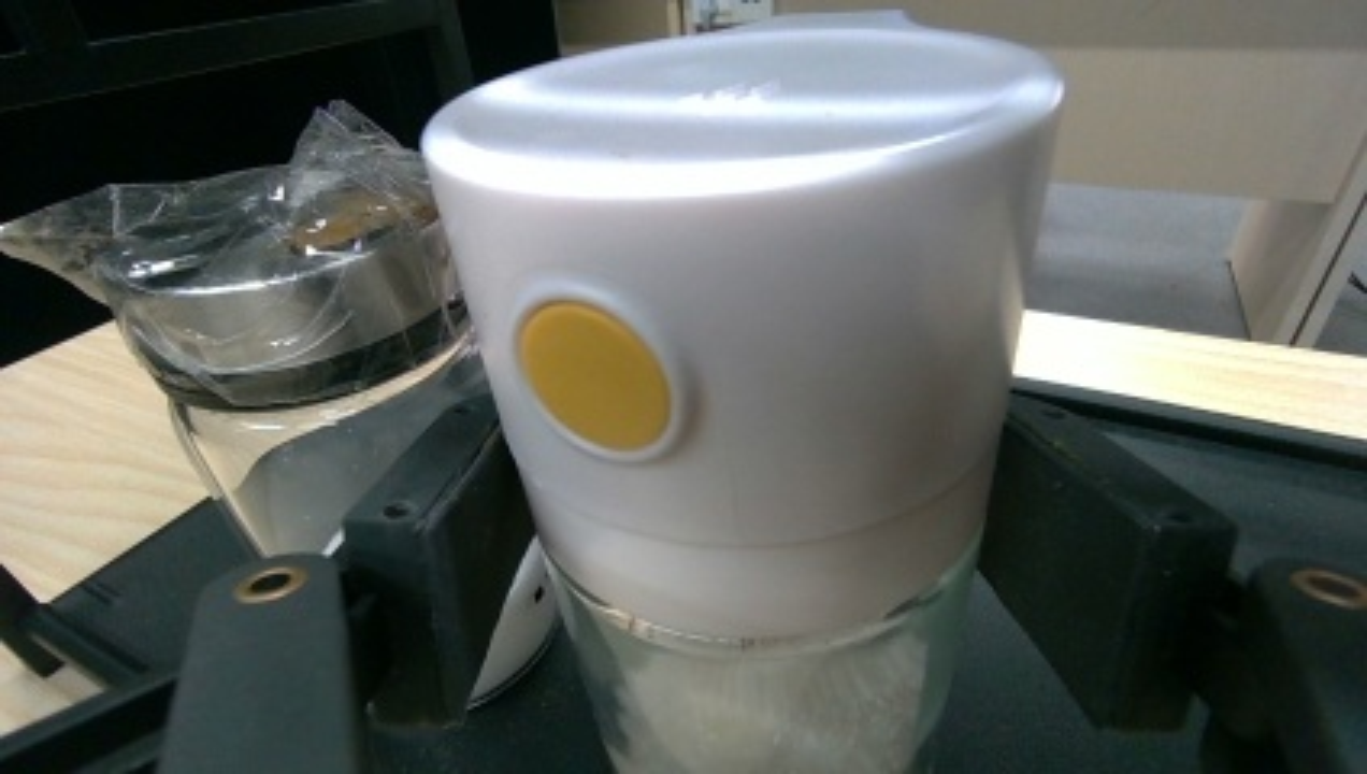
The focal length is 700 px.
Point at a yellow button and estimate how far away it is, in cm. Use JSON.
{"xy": [591, 366], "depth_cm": 4.6}
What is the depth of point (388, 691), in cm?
6.9
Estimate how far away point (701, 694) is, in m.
0.069
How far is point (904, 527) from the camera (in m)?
0.057
